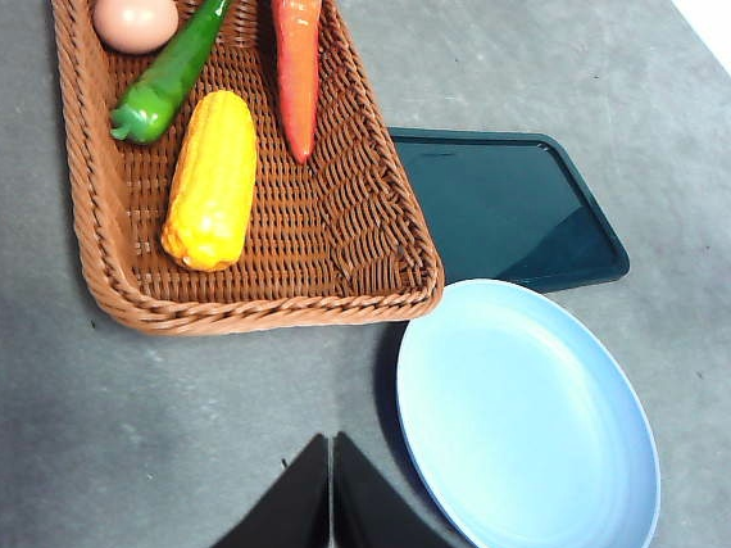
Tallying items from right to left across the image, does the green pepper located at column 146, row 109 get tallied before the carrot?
no

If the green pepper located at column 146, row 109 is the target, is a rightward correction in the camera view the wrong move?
yes

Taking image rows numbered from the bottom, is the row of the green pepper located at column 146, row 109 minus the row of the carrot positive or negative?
negative

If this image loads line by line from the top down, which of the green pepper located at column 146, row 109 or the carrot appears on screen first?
the carrot

